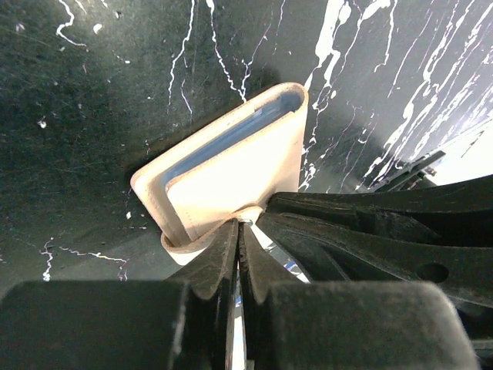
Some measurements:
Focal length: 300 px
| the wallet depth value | 11.7 centimeters |
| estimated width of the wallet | 7.3 centimeters |
